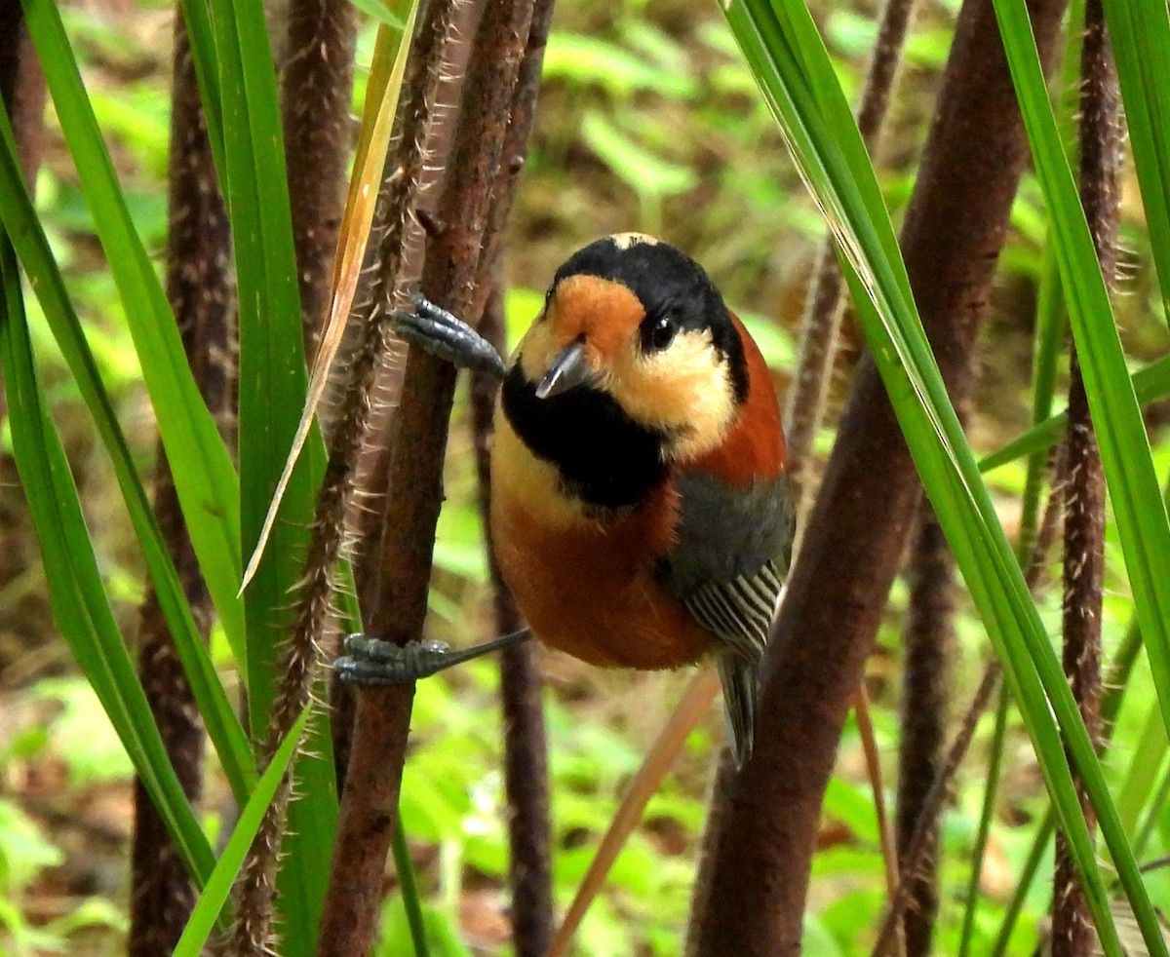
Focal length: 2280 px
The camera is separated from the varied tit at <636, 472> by 40 centimeters.
